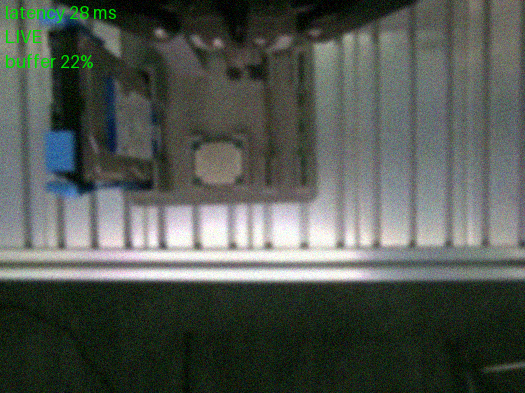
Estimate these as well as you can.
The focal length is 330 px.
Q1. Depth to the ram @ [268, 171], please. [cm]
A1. 33.5 cm.

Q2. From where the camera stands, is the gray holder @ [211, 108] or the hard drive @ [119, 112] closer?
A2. The hard drive.

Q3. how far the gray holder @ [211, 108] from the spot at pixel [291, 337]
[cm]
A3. 109.3 cm.

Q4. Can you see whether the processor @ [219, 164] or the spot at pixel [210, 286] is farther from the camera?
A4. The spot at pixel [210, 286].

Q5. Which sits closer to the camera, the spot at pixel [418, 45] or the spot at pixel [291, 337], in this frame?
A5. The spot at pixel [418, 45].

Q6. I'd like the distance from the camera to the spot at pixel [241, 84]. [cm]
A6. 35.4 cm.

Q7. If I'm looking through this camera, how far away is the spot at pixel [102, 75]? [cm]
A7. 23.6 cm.

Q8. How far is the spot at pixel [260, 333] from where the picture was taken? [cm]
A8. 124.3 cm.

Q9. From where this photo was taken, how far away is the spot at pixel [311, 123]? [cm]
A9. 35.6 cm.

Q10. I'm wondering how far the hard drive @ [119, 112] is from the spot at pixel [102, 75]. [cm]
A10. 3.3 cm.

